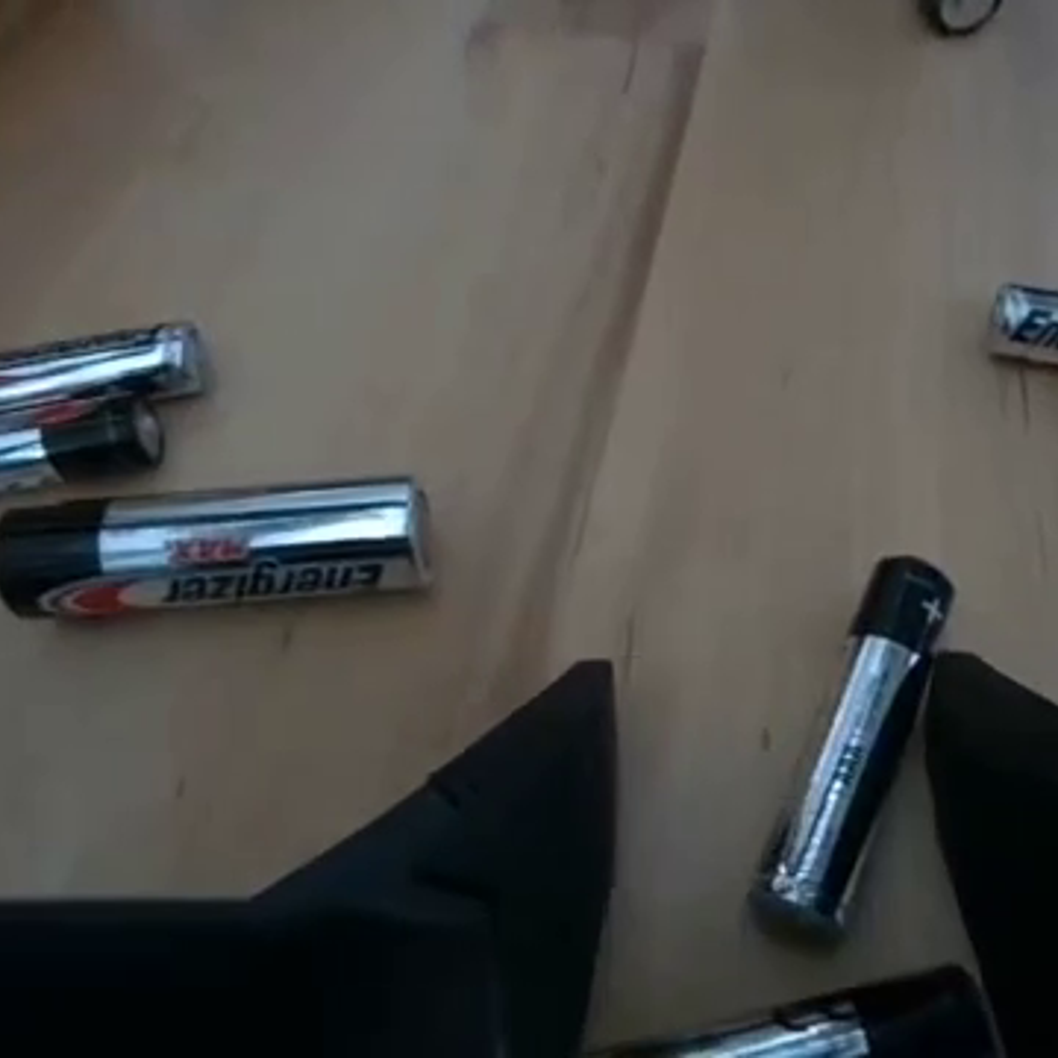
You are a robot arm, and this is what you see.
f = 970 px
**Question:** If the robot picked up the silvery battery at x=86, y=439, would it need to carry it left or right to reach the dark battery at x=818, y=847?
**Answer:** right

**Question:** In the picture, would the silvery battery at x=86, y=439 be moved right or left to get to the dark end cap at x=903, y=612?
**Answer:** right

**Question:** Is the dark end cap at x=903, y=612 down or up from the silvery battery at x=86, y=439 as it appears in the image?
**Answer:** down

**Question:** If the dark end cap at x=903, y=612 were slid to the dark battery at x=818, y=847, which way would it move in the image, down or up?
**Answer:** down

